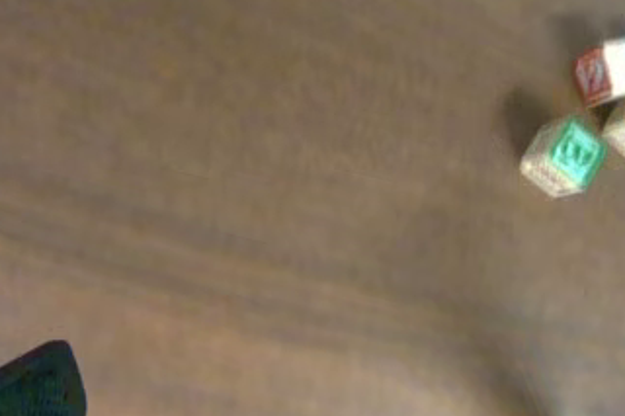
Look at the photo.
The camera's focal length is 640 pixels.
the green-edged block forward distance from tips along the gripper's axis	0.251 m
fingertip-to-green-edged block lateral offset	right: 0.101 m
